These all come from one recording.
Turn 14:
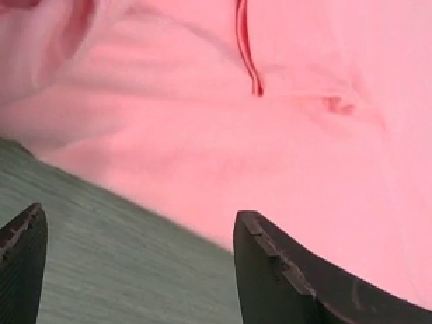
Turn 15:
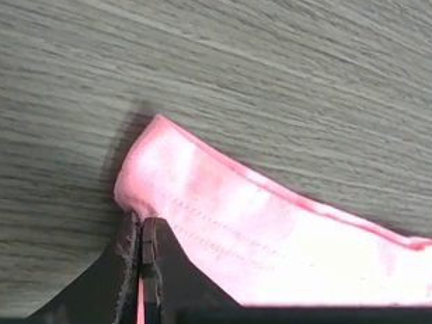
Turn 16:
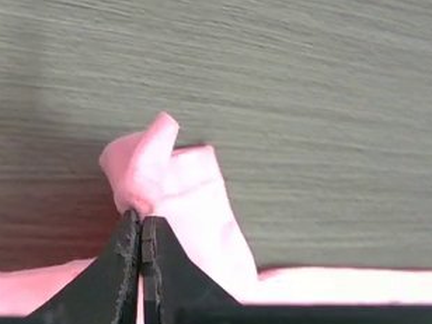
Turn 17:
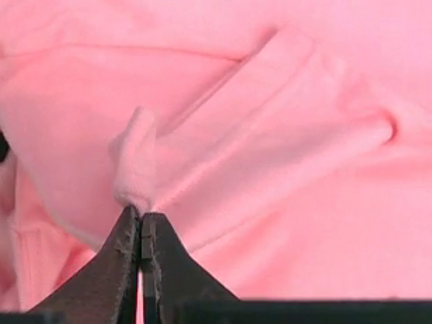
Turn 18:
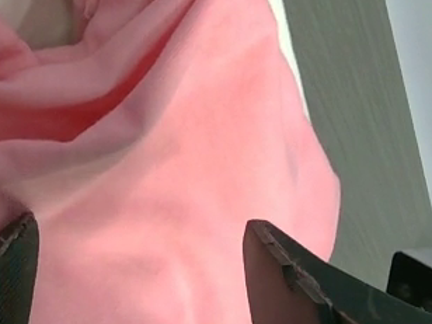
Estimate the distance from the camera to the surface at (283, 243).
12.3cm, roughly.
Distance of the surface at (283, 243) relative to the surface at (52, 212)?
I'd say 6.1cm.
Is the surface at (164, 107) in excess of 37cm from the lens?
No
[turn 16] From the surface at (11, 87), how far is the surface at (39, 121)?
About 1.9cm apart.
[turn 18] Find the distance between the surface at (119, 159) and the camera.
Somewhere near 14.3cm.
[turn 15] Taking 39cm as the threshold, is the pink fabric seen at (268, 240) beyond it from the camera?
No
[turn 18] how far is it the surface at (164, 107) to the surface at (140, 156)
approx 1.5cm
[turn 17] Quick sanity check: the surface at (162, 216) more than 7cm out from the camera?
Yes
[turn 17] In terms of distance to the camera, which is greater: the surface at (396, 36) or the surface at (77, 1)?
It would be the surface at (396, 36).
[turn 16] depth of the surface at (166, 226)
13.6cm from the camera.
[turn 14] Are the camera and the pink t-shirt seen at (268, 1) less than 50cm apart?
Yes
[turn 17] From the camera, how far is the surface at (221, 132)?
It's roughly 27.0cm from the lens.
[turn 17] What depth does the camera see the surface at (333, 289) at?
Depth: 28.4cm.
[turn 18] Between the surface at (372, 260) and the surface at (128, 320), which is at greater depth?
It's the surface at (372, 260).
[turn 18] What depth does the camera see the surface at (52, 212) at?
Approximately 14.2cm.
